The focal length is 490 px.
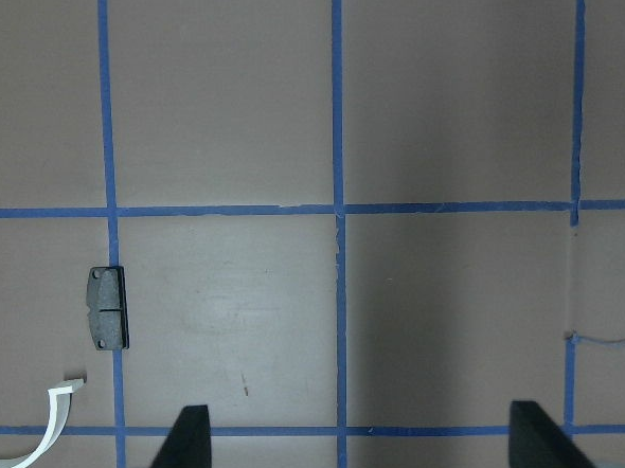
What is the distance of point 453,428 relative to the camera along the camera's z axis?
0.523 metres

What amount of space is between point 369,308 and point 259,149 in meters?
0.203

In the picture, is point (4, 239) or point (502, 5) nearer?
point (502, 5)

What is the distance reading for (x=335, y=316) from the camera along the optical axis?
1.708 ft

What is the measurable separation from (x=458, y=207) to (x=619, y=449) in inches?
12.40

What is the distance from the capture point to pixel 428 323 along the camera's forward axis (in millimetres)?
518

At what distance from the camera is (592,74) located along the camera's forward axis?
19.53 inches

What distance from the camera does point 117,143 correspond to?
51.7 cm

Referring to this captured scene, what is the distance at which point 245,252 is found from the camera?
0.519 meters

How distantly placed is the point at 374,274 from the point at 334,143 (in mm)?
144

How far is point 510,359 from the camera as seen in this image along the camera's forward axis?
0.518 metres

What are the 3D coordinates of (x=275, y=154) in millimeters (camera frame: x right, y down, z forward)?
(-38, -83, 512)

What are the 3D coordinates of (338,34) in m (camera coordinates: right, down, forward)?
(0.026, -0.204, 0.502)

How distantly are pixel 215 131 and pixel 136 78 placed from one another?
3.87 inches

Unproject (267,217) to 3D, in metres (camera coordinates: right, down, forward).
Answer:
(-0.047, -0.017, 0.516)

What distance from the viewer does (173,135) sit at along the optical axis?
514mm

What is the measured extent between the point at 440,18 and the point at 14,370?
0.584 metres

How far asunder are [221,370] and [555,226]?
0.383m

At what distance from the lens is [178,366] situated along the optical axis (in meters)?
0.529

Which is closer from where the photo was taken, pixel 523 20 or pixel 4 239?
pixel 523 20
